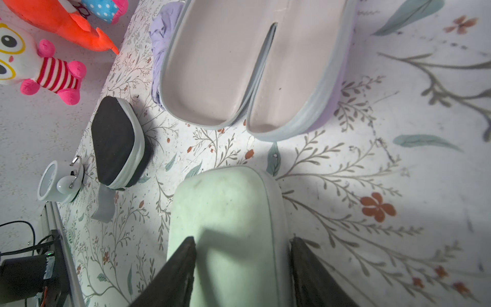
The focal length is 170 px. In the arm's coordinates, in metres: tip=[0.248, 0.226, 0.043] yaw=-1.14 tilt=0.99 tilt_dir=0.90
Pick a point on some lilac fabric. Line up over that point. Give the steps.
Lilac fabric: pixel (162, 27)
Spot straight below the gripper: (244, 248)
Gap right in the image ≈ -0.108 m
Gap up in the image ≈ 0.224 m
Image right, in the arm's axes = (cos(yaw), sin(yaw)) = (cos(-1.14), sin(-1.14)) = (0.418, -0.909)
Image up, in the arm's axes = (-sin(yaw), cos(yaw)) = (0.909, 0.418)
Move = gap right × image right + gap up × image up = -0.108 × (0.418, -0.909) + 0.224 × (0.909, 0.418) = (0.158, 0.192) m
New position = tip + move = (0.248, 0.226) + (0.158, 0.192) = (0.406, 0.418) m
Length of the move = √(0.158² + 0.192²) = 0.249 m
Lined up before moving (within 0.02 m)? 0.249 ≥ 0.02, so no
